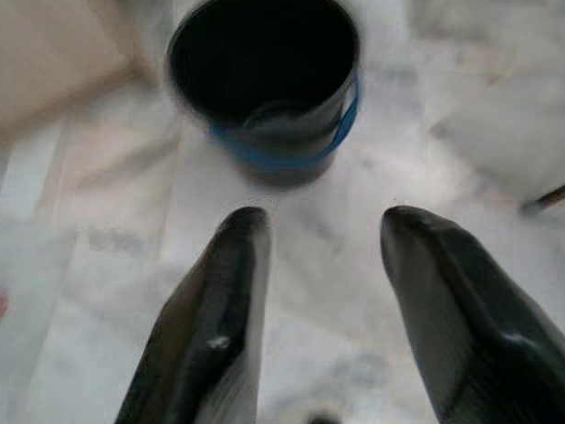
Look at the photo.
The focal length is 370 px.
is the camera less than 60 inches away from pixel (553, 28)
Format: JSON Answer: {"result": true}
is the camera less than 16 inches away from pixel (70, 357)
Format: JSON Answer: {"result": false}
is the camera less than 7 inches away from pixel (478, 246)
Format: JSON Answer: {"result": true}
is the camera less than 50 inches away from pixel (15, 388)
Format: JSON Answer: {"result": true}
is the camera less than 56 inches away from pixel (528, 111)
Format: JSON Answer: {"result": true}
is the camera less than 60 inches away from pixel (421, 130)
Format: JSON Answer: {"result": true}
From the viewpoint of this shot, is pixel (198, 26) under 13 inches away? Format: JSON Answer: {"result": false}
